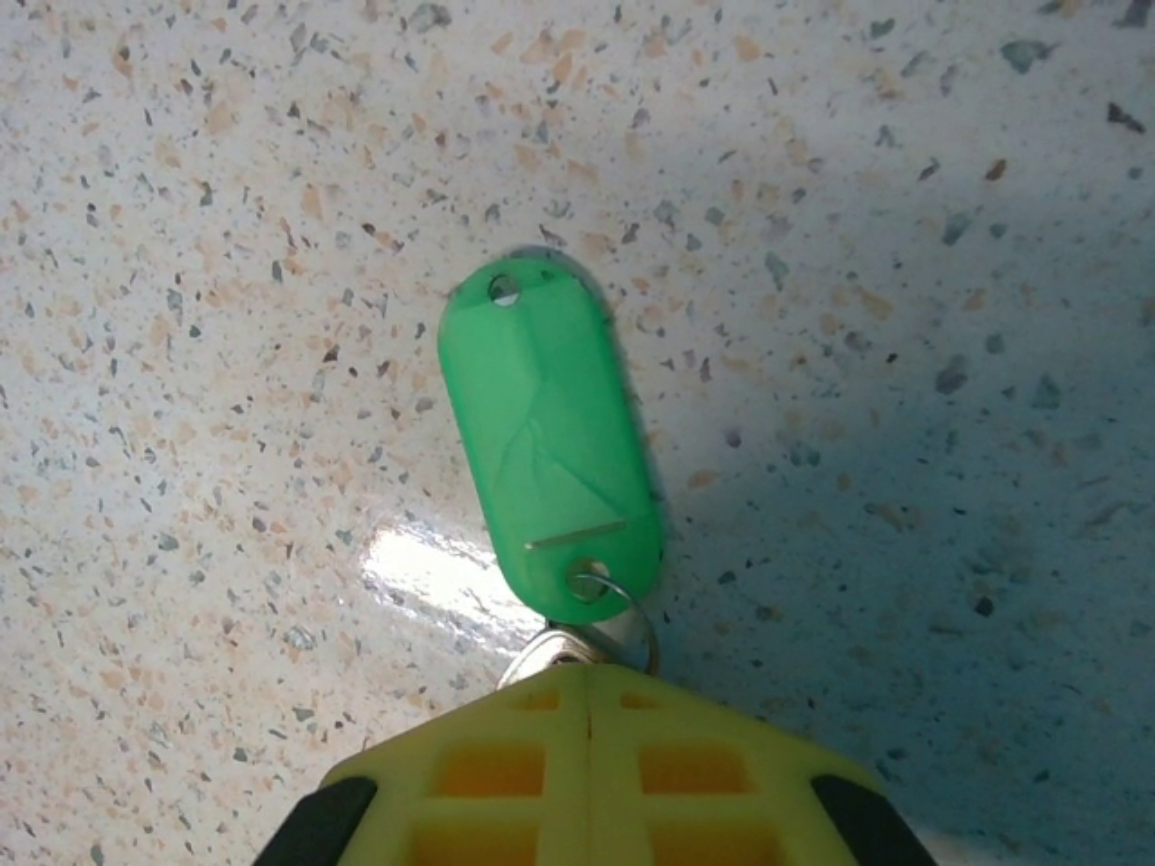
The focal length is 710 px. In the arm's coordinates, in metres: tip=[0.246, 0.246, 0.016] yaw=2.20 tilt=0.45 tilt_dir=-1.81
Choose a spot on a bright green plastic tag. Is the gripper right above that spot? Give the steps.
Bright green plastic tag: pixel (531, 370)
Spot straight below the gripper: (603, 681)
Error right in the image ≈ -0.008 m
Error up in the image ≈ 0.044 m
Image right, in the arm's axes = (cos(yaw), sin(yaw)) = (cos(2.20), sin(2.20)) = (-0.589, 0.808)
Image up, in the arm's axes = (-sin(yaw), cos(yaw)) = (-0.808, -0.589)
Move = error right × image right + error up × image up = -0.008 × (-0.589, 0.808) + 0.044 × (-0.808, -0.589) = (-0.031, -0.032) m
Target = tip + move = (0.246, 0.246) + (-0.031, -0.032) = (0.215, 0.214) m
Distance to move = √((-0.031)² + (-0.032)²) = 0.045 m
Lined up (within 0.02 m)? 0.045 ≥ 0.02, so no
